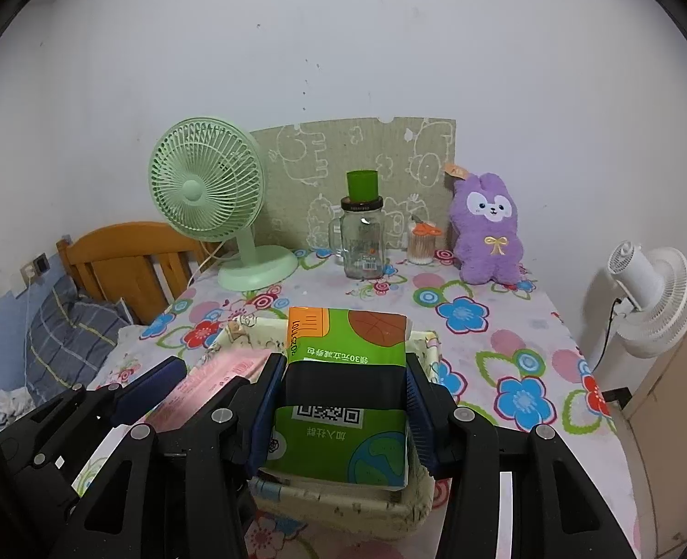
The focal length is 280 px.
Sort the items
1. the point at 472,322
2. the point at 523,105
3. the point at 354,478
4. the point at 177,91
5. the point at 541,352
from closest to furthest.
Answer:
the point at 354,478 < the point at 541,352 < the point at 472,322 < the point at 523,105 < the point at 177,91

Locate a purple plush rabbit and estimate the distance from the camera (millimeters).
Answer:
(485, 231), 440 millimeters

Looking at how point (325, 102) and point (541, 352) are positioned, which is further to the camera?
point (325, 102)

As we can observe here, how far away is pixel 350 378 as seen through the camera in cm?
9.5

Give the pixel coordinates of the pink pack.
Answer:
(207, 388)

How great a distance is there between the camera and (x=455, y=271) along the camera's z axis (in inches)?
19.94

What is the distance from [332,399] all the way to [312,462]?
2.3 centimetres

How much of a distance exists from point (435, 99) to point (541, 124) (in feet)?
0.781

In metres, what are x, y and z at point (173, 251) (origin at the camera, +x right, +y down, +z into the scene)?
(-0.468, -0.080, 0.676)

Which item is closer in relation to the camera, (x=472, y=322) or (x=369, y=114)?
(x=472, y=322)

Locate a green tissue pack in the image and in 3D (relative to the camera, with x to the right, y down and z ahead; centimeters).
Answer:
(347, 388), at (0.1, 3.7, 9.2)

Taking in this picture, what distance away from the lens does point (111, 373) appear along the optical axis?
31.7 centimetres

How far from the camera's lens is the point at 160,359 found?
1.134 ft

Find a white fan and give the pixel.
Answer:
(653, 291)

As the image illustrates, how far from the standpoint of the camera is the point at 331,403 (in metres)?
0.088

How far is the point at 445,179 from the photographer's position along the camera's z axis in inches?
20.68

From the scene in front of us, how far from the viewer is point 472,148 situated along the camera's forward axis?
1.582ft

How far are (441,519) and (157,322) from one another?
519mm

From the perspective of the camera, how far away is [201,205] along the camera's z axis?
38.4cm

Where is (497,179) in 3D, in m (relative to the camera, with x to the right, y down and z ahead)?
(0.306, -0.200, 0.478)

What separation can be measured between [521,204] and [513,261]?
17.7cm
